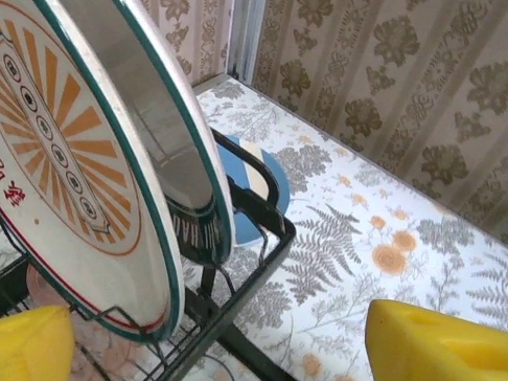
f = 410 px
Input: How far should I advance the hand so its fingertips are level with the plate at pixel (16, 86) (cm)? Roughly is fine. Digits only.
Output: 11
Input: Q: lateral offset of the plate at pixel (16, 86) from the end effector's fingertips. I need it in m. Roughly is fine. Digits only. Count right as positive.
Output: -0.09
